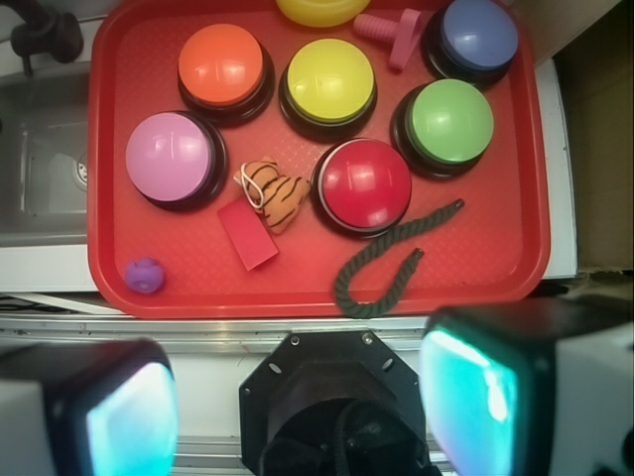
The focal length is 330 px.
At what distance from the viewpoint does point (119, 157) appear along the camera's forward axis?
289 millimetres

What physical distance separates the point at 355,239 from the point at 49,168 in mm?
307

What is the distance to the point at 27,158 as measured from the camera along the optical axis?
0.308 m

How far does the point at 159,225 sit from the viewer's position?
0.288 metres

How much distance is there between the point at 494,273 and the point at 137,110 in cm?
35.9

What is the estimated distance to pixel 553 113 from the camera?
305 mm

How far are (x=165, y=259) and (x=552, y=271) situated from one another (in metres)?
0.361

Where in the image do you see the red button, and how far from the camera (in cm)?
[364,182], 25.5 cm

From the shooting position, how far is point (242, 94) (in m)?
0.262

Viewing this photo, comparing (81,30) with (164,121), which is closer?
(164,121)

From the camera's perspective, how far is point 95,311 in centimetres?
28.8

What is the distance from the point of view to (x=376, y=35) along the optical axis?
0.285 metres

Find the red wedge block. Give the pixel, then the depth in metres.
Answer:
[247,234], 0.273 metres

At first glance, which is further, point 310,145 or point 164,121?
point 310,145

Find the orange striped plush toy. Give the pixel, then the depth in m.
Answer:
[278,193], 0.254 m

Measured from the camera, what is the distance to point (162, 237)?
28.8cm

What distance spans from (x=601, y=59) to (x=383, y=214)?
0.257 m

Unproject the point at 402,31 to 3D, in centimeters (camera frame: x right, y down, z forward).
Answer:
(8.4, -17.8, 26.4)

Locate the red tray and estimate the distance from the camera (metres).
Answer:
[506, 247], 0.294 metres

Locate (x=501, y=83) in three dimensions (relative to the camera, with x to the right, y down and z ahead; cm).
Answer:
(19.4, -15.4, 30.1)
